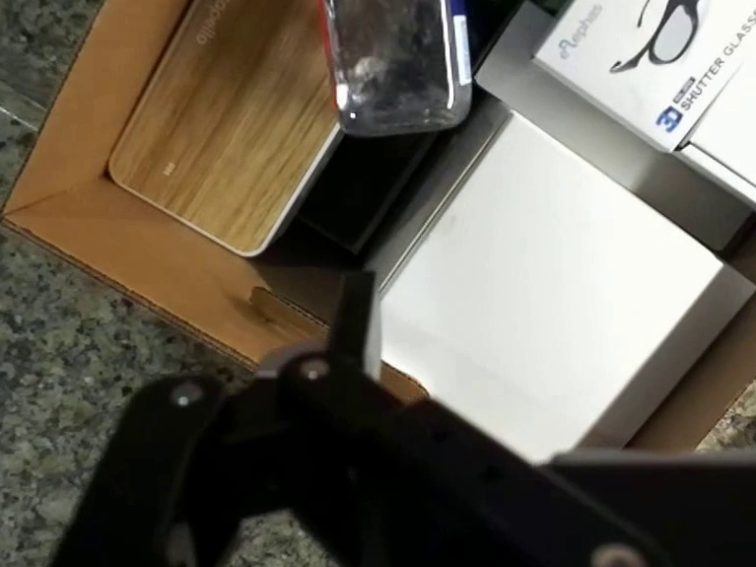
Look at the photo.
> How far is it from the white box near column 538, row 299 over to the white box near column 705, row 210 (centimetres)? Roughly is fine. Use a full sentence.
Between the white box near column 538, row 299 and the white box near column 705, row 210, the distance is 11 cm.
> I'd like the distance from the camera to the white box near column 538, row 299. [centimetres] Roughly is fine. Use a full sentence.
The white box near column 538, row 299 appears at a camera distance of 34 cm.
